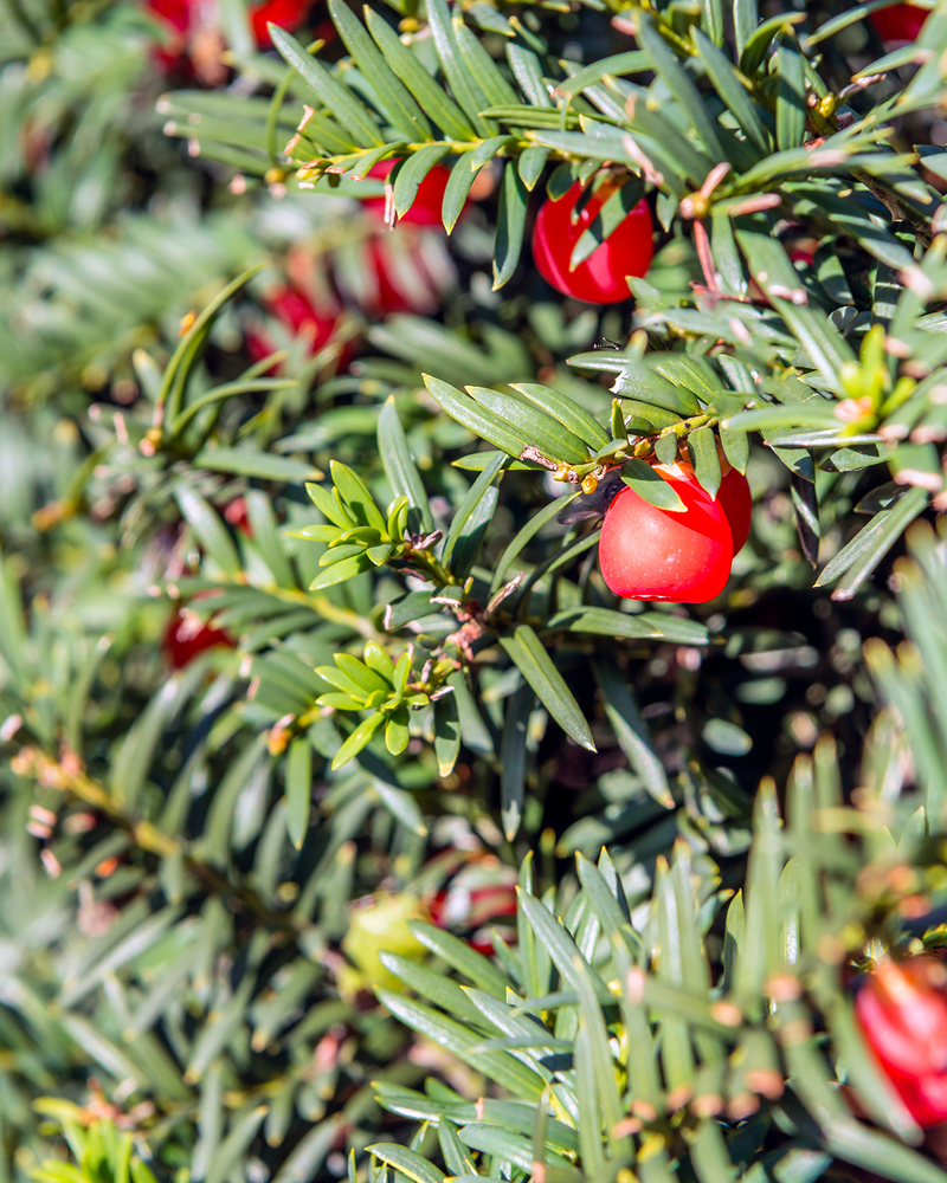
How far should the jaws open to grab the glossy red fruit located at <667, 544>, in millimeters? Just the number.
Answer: 10
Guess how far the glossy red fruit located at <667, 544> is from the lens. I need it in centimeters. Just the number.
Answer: 8.9
